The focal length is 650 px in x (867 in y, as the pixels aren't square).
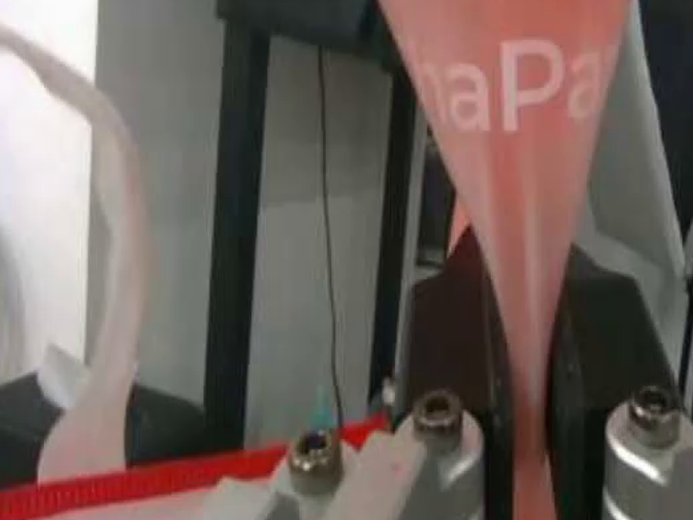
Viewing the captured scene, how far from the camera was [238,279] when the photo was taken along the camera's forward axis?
2.853 ft

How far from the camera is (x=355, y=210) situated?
124.3 centimetres

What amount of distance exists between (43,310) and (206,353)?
18.9 centimetres

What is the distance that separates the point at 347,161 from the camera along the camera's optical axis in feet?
3.903

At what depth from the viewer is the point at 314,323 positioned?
117.7cm

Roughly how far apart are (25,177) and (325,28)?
37.8 cm

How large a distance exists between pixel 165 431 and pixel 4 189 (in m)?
0.333

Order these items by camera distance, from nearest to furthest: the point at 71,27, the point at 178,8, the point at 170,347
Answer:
the point at 71,27 → the point at 178,8 → the point at 170,347

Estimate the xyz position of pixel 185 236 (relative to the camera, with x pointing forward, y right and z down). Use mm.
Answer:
(917, -209, -26)

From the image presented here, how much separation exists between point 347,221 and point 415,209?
292 mm

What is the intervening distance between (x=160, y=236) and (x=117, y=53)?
18.5 cm

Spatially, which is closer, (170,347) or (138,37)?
(138,37)

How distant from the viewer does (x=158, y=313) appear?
90.7 centimetres

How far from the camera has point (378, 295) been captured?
1.356 meters

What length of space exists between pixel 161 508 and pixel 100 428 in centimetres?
2.6

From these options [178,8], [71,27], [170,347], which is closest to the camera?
[71,27]

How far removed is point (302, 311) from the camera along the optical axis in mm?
1135

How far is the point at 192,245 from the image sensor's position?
92.9 centimetres

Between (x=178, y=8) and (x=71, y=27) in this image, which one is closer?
(x=71, y=27)

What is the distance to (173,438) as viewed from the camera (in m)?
0.693

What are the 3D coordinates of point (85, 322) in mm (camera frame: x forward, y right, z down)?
(812, -294, 52)

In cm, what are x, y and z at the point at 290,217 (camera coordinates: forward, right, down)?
(106.8, -8.4, -5.2)
